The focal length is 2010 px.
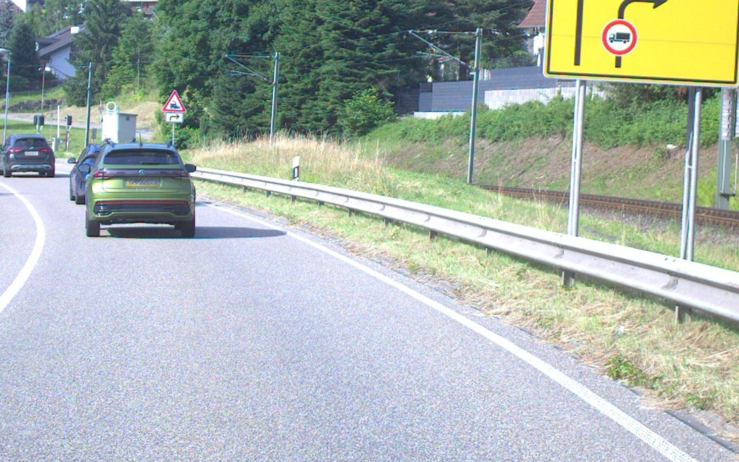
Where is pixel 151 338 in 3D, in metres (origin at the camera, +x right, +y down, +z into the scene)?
(-1.69, 0.83, 15.55)

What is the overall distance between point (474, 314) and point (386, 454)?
796 centimetres

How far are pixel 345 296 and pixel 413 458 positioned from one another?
993 cm

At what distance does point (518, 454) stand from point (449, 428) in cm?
98

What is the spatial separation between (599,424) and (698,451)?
102 cm

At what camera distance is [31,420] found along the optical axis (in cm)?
1106

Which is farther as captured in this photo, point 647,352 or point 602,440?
point 647,352

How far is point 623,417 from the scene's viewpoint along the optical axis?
37.3 ft

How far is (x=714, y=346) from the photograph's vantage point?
43.2ft

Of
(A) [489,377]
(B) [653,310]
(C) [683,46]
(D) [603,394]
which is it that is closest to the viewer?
(D) [603,394]

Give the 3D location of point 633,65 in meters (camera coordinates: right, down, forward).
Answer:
(2.70, -1.68, 20.53)

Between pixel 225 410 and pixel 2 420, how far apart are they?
4.27 feet

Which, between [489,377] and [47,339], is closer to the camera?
[489,377]

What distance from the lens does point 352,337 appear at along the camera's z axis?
15.8 m

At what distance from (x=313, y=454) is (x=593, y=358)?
4.65m

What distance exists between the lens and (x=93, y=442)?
10244 millimetres

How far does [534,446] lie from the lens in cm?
1019

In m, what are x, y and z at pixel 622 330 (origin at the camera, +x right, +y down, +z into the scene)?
(1.84, 0.72, 14.71)

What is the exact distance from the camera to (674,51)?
67.3 ft

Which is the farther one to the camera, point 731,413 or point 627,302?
point 627,302

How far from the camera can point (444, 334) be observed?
16003 mm

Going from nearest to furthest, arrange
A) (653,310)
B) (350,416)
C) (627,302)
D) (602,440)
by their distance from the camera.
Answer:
(602,440), (350,416), (653,310), (627,302)

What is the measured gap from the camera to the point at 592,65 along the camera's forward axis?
2053cm
